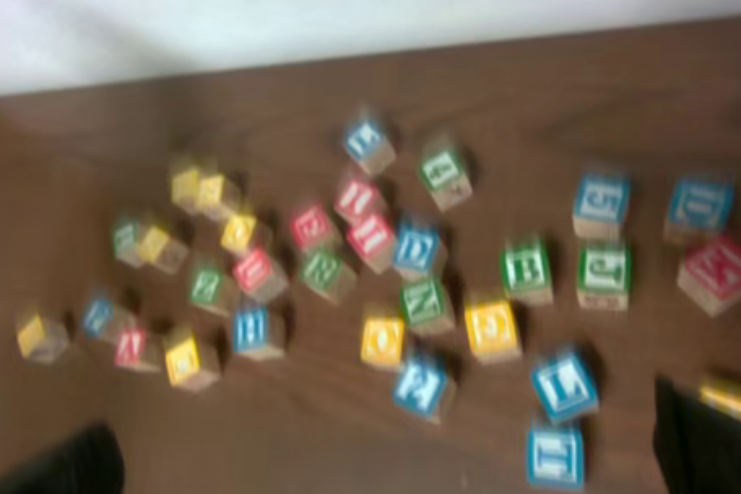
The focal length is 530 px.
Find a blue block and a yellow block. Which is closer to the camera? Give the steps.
Blue block: at (553, 444), depth ≈ 30.1 cm
Yellow block: at (488, 317), depth ≈ 34.6 cm
Compare the depths: 30.1 < 34.6
Answer: blue block
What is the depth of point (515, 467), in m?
0.331
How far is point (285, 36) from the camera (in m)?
0.547
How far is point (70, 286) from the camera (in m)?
0.569
